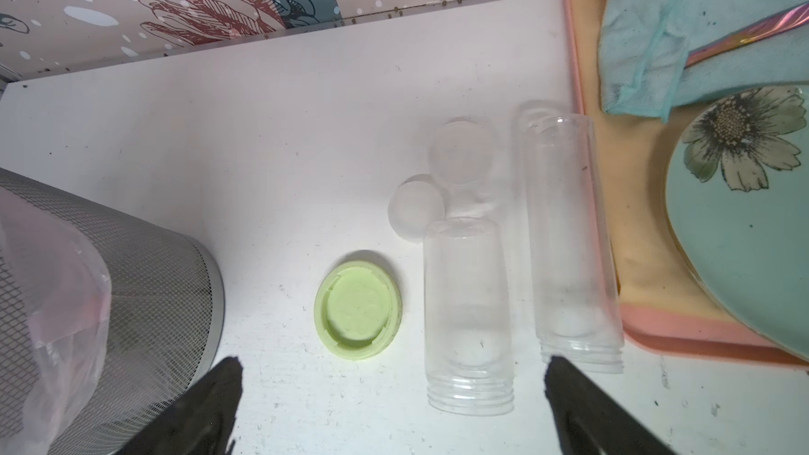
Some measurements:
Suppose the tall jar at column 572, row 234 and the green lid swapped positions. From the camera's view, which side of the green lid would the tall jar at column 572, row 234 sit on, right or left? left
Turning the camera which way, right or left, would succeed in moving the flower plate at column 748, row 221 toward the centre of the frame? right
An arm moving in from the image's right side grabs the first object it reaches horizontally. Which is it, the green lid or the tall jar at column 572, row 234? the tall jar
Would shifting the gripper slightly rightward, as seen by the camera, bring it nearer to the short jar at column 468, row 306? yes
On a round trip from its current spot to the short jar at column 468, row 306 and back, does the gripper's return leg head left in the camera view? yes
